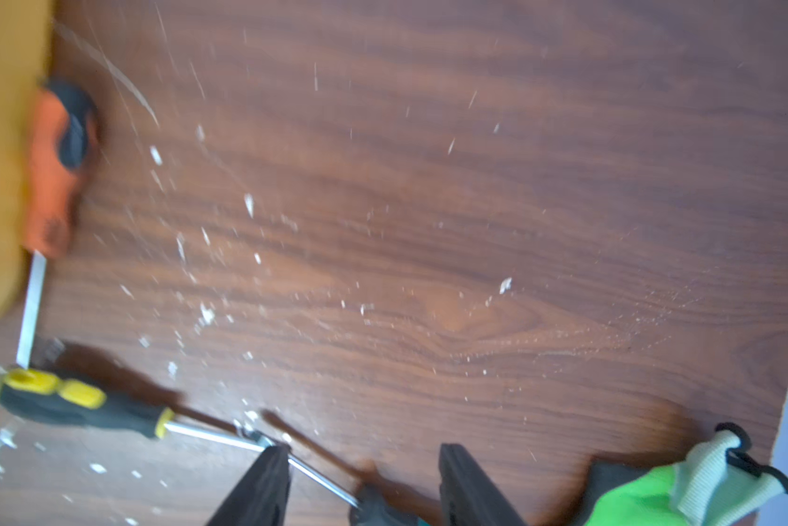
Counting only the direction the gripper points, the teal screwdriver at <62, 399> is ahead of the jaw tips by 6.3 cm.
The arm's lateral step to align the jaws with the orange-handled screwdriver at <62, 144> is 15.0 cm left.
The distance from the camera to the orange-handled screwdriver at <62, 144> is 16.2 cm.
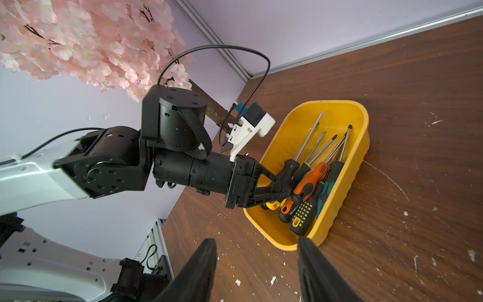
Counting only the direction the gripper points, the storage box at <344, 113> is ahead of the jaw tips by 24.4 cm.
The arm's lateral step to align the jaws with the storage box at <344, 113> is 17.2 cm right.
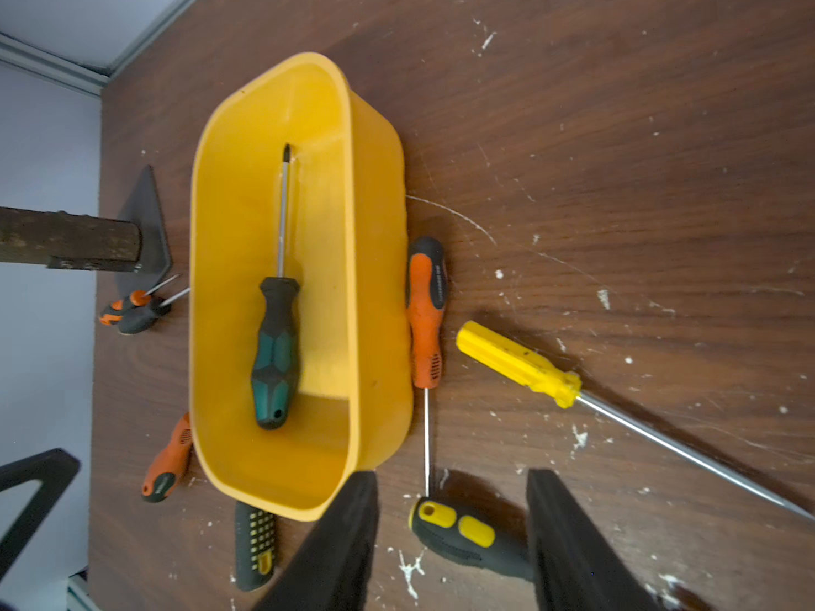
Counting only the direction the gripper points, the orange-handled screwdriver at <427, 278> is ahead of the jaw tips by 13.4 cm.
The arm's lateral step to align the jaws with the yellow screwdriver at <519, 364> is 4.2 cm right.
